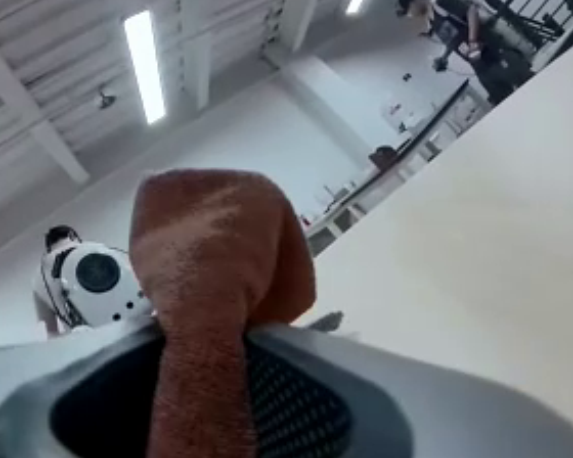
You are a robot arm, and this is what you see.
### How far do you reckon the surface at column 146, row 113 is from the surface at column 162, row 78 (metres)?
0.95

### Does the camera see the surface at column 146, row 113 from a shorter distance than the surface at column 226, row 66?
yep

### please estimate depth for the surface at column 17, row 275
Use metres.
2.69

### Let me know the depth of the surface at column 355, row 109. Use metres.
3.95

